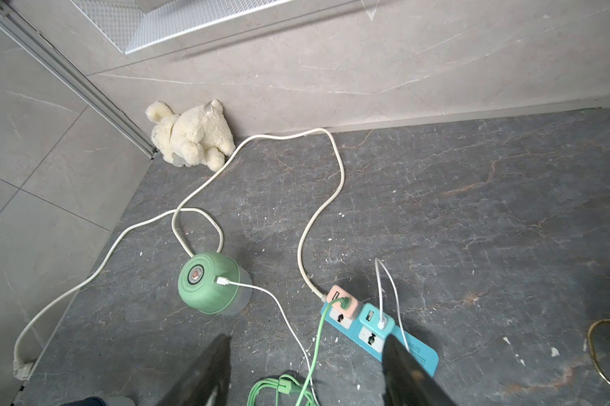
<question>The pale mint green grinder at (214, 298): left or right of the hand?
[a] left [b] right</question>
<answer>[a] left</answer>
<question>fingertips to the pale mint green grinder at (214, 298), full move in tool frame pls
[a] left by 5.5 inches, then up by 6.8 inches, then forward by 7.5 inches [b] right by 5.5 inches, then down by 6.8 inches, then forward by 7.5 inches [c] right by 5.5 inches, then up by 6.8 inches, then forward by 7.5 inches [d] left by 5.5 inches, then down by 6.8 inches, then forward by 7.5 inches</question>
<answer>[d] left by 5.5 inches, then down by 6.8 inches, then forward by 7.5 inches</answer>
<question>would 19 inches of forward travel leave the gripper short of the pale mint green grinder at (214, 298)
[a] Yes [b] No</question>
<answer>[b] No</answer>
